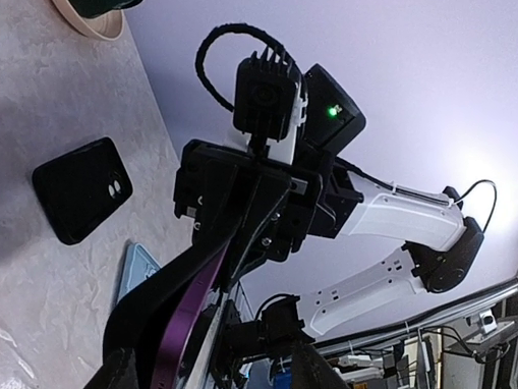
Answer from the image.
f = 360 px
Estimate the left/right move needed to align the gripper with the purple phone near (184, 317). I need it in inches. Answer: Roughly 0.4 inches to the left.
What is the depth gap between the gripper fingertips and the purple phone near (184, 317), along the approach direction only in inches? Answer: 0.6 inches along the approach axis.
